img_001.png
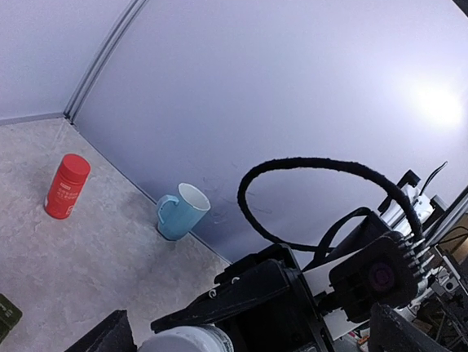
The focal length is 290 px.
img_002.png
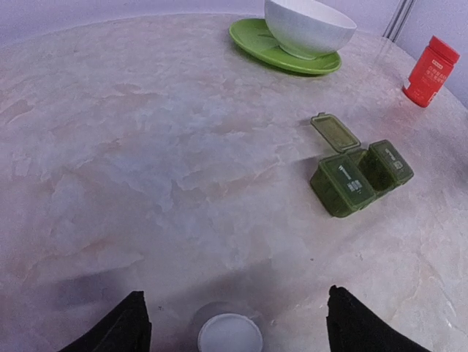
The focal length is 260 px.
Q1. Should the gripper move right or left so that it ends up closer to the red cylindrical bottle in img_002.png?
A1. right

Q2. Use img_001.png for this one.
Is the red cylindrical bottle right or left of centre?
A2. left

